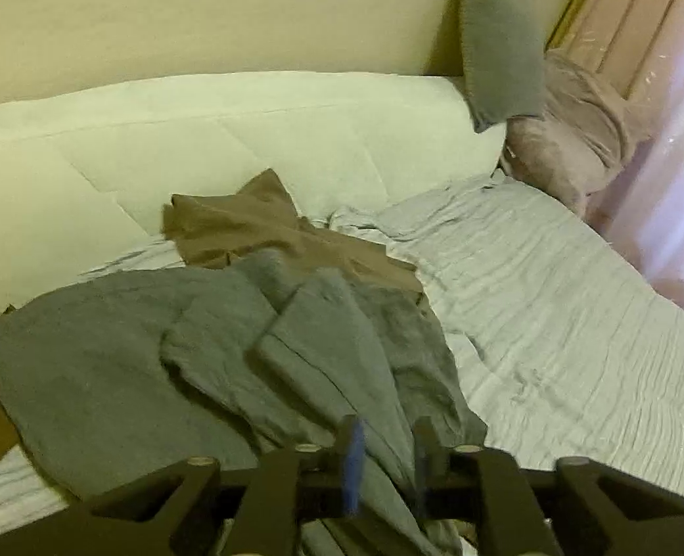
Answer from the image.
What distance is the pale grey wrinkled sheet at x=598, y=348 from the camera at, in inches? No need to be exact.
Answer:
Maybe 32 in.
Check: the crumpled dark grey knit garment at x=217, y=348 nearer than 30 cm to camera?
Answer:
No
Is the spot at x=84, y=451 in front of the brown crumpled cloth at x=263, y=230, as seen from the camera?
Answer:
Yes
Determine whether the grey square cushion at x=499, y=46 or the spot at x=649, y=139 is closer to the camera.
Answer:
The grey square cushion at x=499, y=46 is nearer.
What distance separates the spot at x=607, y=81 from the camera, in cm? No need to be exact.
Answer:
Looks like 135 cm.
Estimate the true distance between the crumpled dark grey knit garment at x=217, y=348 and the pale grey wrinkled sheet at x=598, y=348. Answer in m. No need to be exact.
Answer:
Around 0.71 m.
